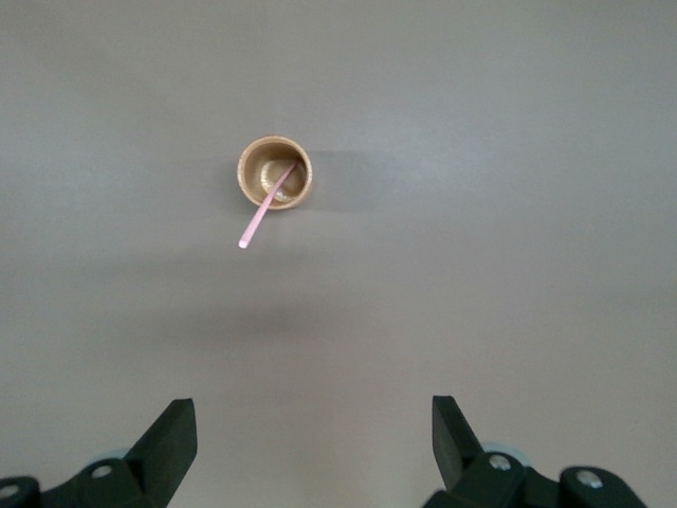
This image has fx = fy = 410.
- Need depth of point [384, 103] from the camera. (Unit: mm) Roughly is fine.
- 553 millimeters
- Report the depth value at point [620, 18]. (Unit: mm) Roughly is fine.
- 536 millimeters
- From where this photo was taken, how far away is point [497, 476], in mm? Roughly is fine.
- 99 millimeters
